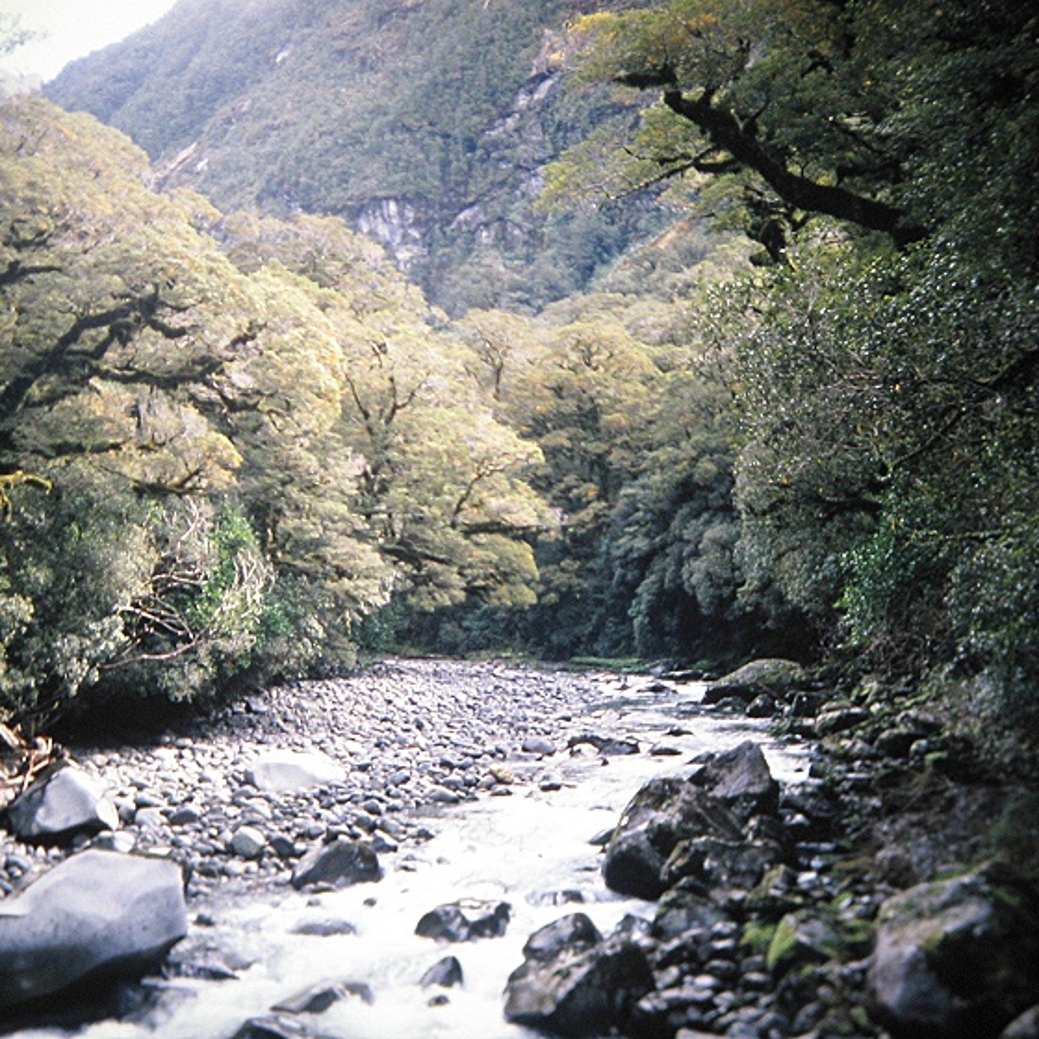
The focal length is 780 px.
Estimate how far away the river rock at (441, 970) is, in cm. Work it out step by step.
Endpoints: (420, 980), (463, 979)
True size: about 34.0 cm
Apparent size = sqrt((463 - 420)^2 + (980 - 979)^2) = 43 px
Distance from the camera = focal length * true size / apparent size = 780 * 34.0 / 43 = 616.7 cm
